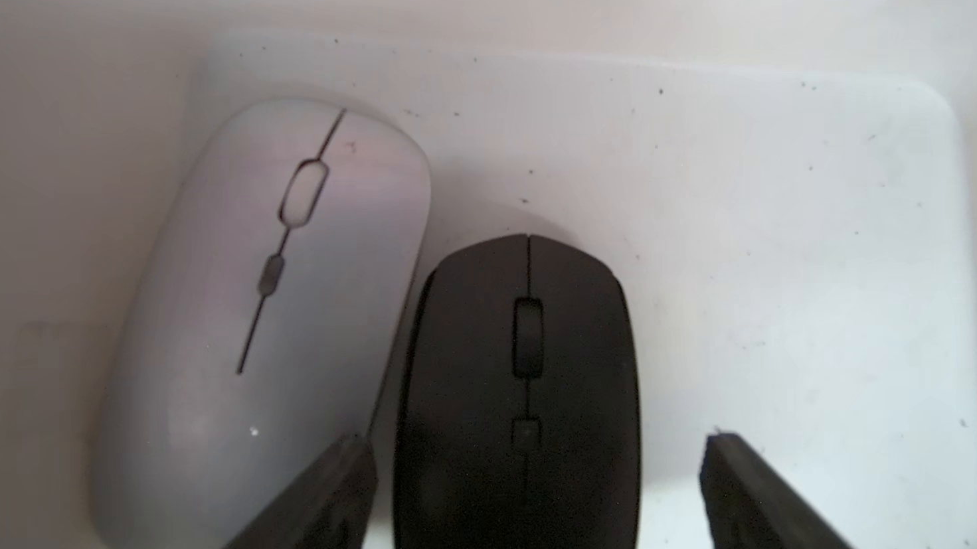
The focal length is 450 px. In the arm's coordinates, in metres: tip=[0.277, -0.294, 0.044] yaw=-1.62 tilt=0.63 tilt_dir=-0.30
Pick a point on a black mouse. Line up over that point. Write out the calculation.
Black mouse: at (518, 421)
Going straight down, the gripper lands at: (532, 461)
Error right in the picture ≈ -0.003 m
Error up in the picture ≈ 0.008 m
Picture right, in the arm's axes = (cos(yaw), sin(yaw)) = (cos(-1.62), sin(-1.62)) = (-0.049, -0.999)
Picture up, in the arm's axes = (-sin(yaw), cos(yaw)) = (0.999, -0.049)
Move = error right · picture right + error up · picture up = -0.003 · (-0.049, -0.999) + 0.008 · (0.999, -0.049) = (0.008, 0.003) m
Target = tip + move = (0.277, -0.294) + (0.008, 0.003) = (0.285, -0.291) m
Distance to move = √(0.008² + 0.003²) = 0.009 m
Lined up before moving (within 0.02 m)? 0.009 < 0.02, so yes
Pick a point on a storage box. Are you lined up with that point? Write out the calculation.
Storage box: at (785, 230)
Going straight down, the gripper lands at: (532, 461)
Error right in the picture ≈ 0.088 m
Error up in the picture ≈ 0.049 m
Picture right, in the arm's axes = (cos(yaw), sin(yaw)) = (cos(-1.62), sin(-1.62)) = (-0.049, -0.999)
Picture up, in the arm's axes = (-sin(yaw), cos(yaw)) = (0.999, -0.049)
Move = error right · picture right + error up · picture up = 0.088 · (-0.049, -0.999) + 0.049 · (0.999, -0.049) = (0.045, -0.090) m
Target = tip + move = (0.277, -0.294) + (0.045, -0.090) = (0.322, -0.384) m
Distance to move = √(0.045² + (-0.090)²) = 0.101 m
Lined up (within 0.02 m)? 0.101 ≥ 0.02, so no
